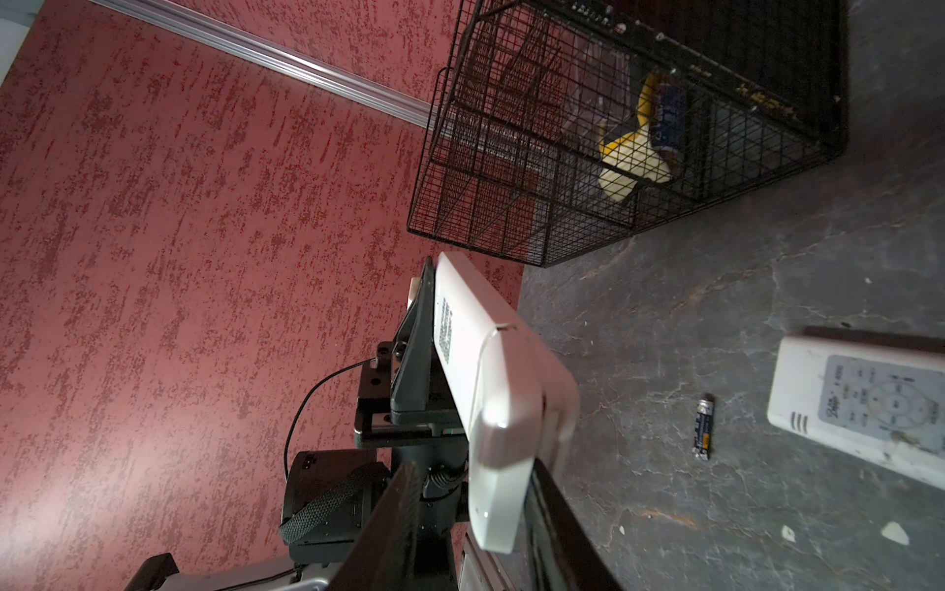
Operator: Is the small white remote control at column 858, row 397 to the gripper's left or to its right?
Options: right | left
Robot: right
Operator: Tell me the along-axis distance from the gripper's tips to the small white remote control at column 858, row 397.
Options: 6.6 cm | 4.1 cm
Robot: 6.6 cm
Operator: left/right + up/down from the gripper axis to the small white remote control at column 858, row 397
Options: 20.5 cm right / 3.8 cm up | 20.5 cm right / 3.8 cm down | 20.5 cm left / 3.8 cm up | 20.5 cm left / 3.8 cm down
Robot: 20.5 cm right / 3.8 cm down
